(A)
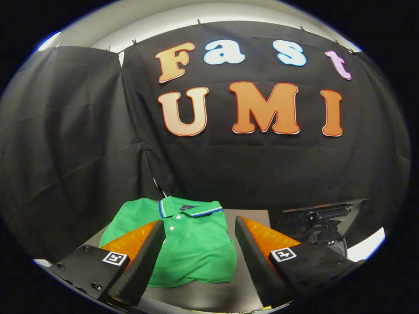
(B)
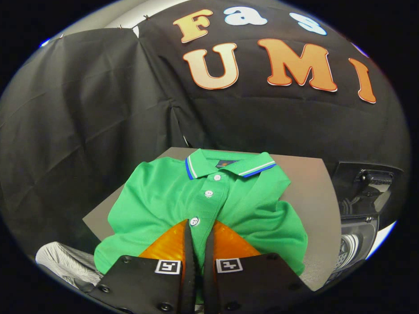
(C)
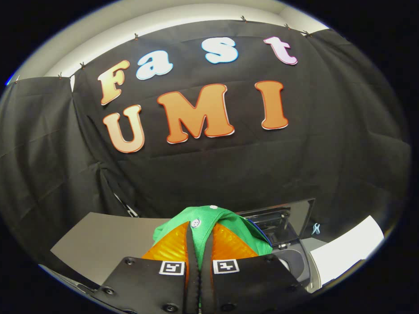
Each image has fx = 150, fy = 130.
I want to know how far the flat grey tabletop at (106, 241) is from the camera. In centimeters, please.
49.1 centimeters

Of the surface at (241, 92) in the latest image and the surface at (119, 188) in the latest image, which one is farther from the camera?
The surface at (119, 188) in the latest image

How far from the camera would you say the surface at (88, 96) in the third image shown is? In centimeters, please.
76.8 centimeters

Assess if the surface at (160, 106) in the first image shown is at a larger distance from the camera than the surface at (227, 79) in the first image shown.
Yes

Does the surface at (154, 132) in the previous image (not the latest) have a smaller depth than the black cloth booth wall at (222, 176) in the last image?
No

